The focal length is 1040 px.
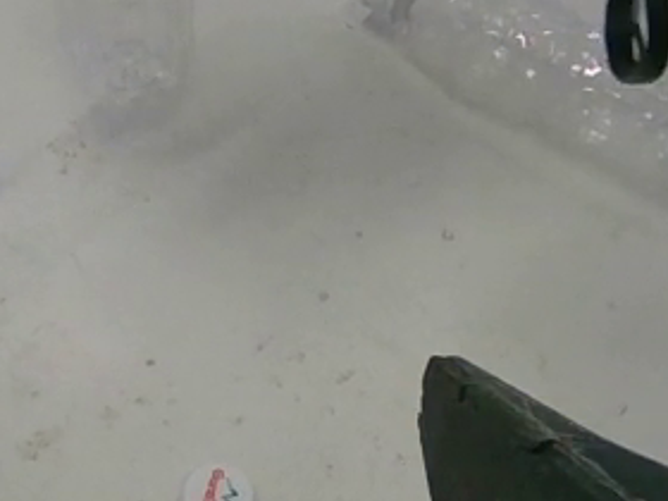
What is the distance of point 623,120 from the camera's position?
1.973ft

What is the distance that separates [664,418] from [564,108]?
0.181 metres

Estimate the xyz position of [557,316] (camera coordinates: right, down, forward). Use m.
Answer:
(0.108, 0.033, 0.544)

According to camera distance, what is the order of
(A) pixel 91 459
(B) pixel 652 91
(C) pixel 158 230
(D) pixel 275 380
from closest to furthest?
(A) pixel 91 459 < (D) pixel 275 380 < (C) pixel 158 230 < (B) pixel 652 91

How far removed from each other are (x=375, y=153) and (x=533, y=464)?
1.558 ft

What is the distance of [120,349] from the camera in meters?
0.487

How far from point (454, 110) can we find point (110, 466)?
0.942ft

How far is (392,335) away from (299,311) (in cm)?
4.7

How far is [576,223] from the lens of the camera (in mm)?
580

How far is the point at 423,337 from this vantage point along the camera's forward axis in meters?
0.522

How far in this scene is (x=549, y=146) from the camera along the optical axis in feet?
1.986

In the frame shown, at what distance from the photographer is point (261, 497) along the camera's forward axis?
46.1cm

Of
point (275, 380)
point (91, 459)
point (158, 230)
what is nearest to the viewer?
point (91, 459)

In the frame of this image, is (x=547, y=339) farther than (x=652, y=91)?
No

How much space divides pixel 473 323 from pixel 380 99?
0.486 feet

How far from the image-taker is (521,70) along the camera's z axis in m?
0.605

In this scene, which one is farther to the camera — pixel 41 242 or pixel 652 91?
pixel 652 91

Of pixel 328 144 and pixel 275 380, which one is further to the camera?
pixel 328 144

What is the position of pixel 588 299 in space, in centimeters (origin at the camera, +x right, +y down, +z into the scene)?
(12.5, 2.5, 55.4)

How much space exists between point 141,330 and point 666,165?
11.46 inches

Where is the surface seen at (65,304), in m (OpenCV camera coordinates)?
(-0.132, 0.026, 0.495)

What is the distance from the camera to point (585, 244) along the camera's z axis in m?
0.573

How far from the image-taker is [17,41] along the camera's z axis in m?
0.583
